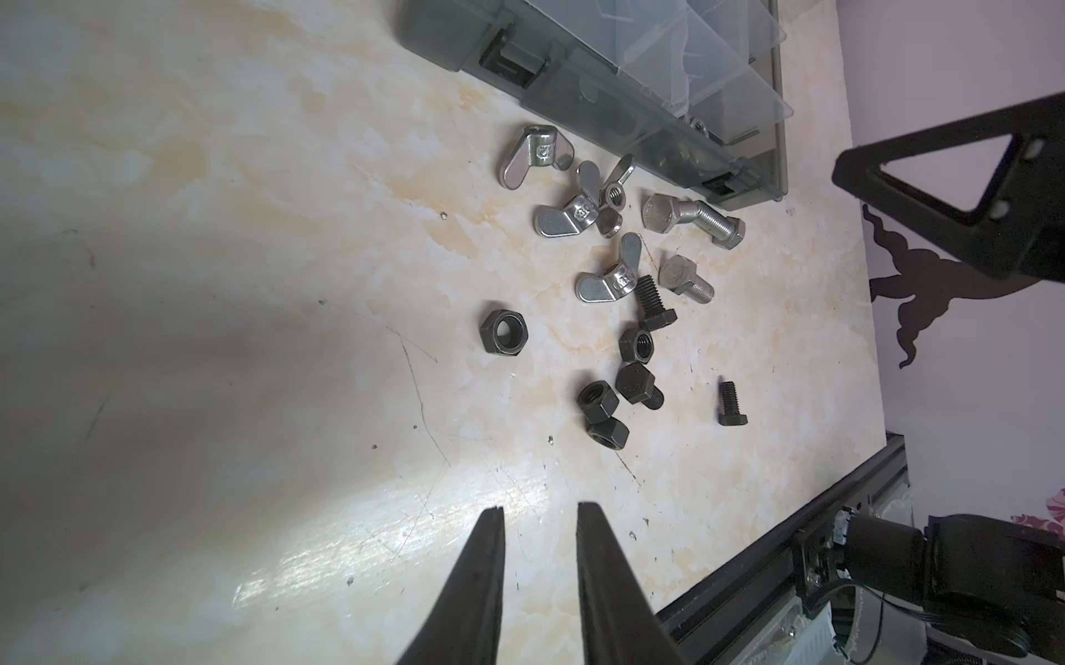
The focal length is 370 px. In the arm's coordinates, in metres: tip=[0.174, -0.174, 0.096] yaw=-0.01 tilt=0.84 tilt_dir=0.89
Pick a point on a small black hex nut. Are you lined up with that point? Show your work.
Small black hex nut: at (508, 342)
Going straight down, the gripper lands at: (426, 469)
Error right in the picture ≈ 0.037 m
Error up in the picture ≈ 0.053 m
Picture right, in the arm's axes = (cos(yaw), sin(yaw)) = (cos(-0.01), sin(-0.01)) = (1.000, -0.010)
Picture up, in the arm's axes = (-sin(yaw), cos(yaw)) = (0.010, 1.000)
Move = error right × picture right + error up × picture up = 0.037 × (1.000, -0.010) + 0.053 × (0.010, 1.000) = (0.038, 0.053) m
Goal = tip + move = (0.174, -0.174) + (0.038, 0.053) = (0.212, -0.121) m
Length of the move = √(0.038² + 0.053²) = 0.065 m
Lined up (within 0.02 m)? 0.065 ≥ 0.02, so no
